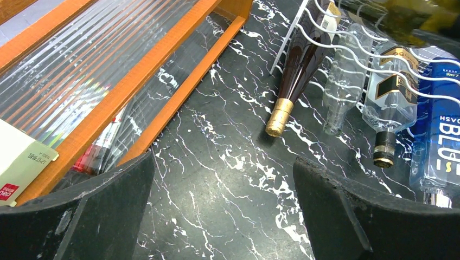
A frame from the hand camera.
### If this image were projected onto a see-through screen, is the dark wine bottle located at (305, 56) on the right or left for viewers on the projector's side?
Right

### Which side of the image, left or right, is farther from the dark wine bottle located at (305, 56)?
Left

